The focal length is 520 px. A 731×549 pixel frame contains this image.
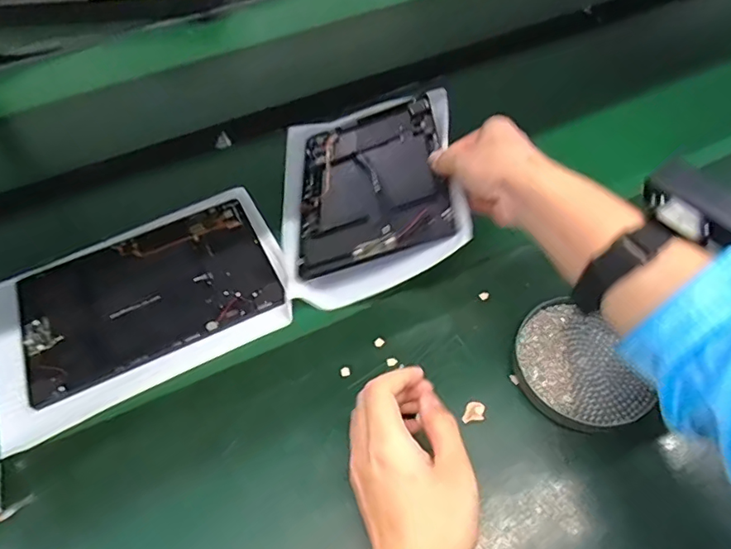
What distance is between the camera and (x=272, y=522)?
15.64 inches

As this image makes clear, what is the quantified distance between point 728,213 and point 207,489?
409 mm

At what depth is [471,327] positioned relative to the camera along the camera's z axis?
471 millimetres

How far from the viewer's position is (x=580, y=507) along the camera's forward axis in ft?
1.271

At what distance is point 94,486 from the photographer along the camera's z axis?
0.392 meters

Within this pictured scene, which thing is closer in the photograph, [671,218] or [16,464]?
[671,218]

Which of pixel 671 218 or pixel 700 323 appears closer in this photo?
pixel 700 323

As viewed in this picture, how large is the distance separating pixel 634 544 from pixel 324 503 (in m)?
0.227

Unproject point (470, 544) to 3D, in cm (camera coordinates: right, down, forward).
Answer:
(6.2, 15.9, 30.8)

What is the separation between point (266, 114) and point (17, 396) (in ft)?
1.565

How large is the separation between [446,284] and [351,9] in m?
1.770

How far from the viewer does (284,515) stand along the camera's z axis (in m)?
0.400

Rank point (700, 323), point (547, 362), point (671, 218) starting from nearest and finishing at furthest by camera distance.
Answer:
1. point (700, 323)
2. point (671, 218)
3. point (547, 362)

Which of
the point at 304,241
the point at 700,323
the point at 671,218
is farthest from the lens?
the point at 304,241

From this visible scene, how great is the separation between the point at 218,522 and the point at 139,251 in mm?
291

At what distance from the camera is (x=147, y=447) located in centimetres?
40.7

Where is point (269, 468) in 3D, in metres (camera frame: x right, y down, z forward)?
(-0.076, 0.153, 0.413)

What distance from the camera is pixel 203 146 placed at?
2.453 ft

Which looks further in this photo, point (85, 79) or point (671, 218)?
point (85, 79)

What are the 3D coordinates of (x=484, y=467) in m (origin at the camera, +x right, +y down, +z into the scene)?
(0.092, 0.149, 0.406)

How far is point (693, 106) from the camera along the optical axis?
0.724 m

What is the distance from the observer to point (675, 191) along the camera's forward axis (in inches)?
13.57

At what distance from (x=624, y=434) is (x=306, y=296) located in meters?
0.287
